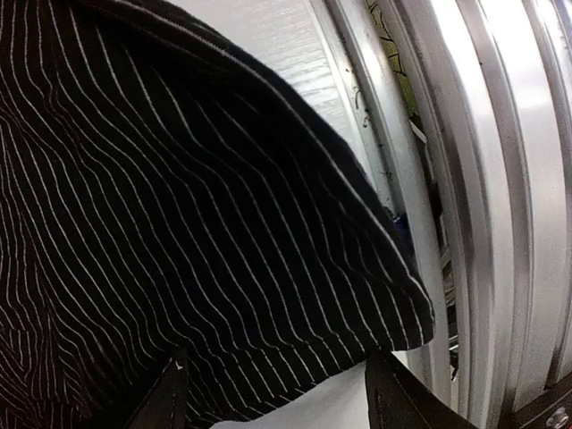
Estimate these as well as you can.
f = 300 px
### Where along the depth axis is the point at (x=491, y=261), counting from the camera?
8.3 cm

### Please report the distance between the lens and the point at (x=182, y=140).
7.2 cm

### From where this photo was taken, how far away is the point at (x=344, y=209)?
7.5 cm

### what is distance of the point at (x=231, y=23) to the camera
7.4 cm

